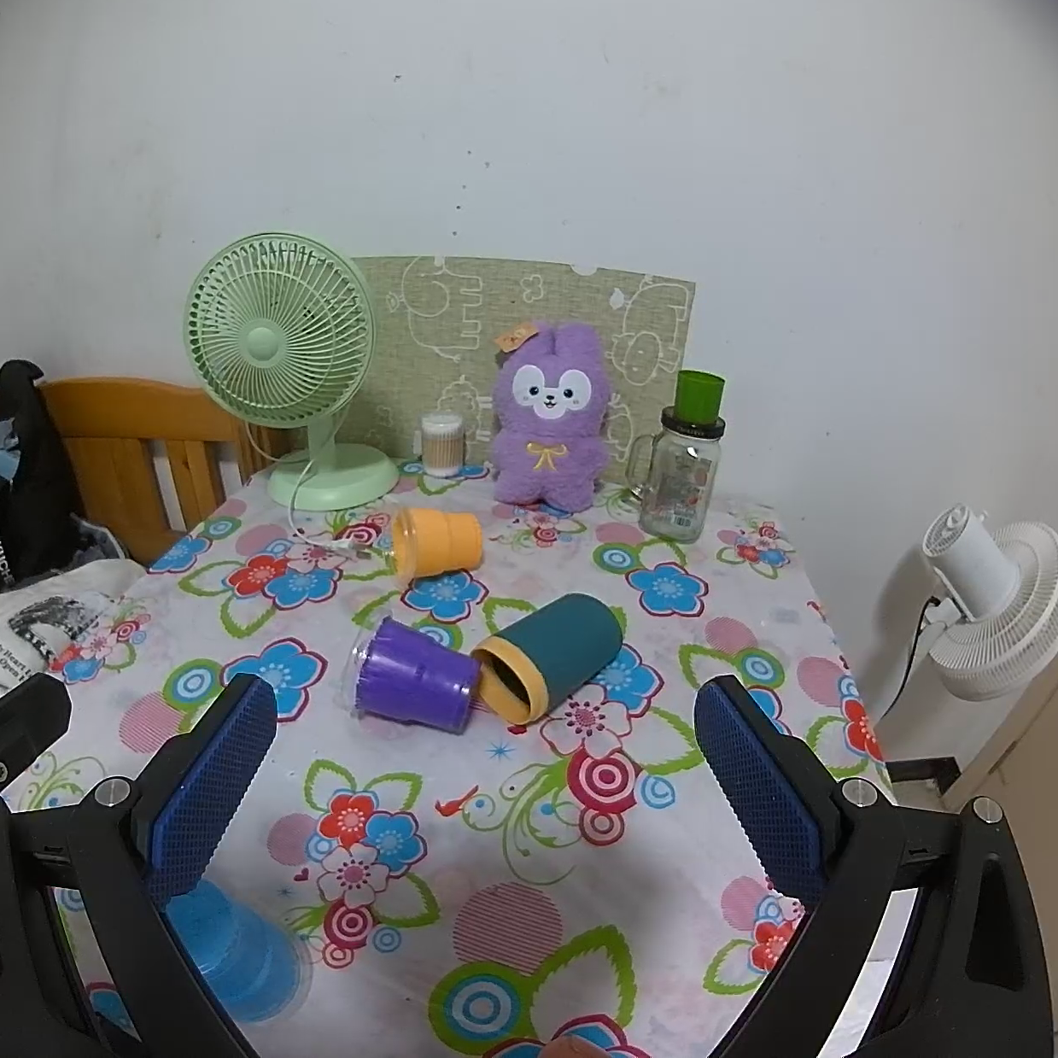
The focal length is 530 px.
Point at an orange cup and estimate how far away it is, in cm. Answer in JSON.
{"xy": [438, 542], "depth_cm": 46.8}
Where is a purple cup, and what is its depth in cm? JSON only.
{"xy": [417, 675], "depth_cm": 32.1}
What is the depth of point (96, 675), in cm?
35.2
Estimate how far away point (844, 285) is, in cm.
50.8
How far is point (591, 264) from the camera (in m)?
0.574
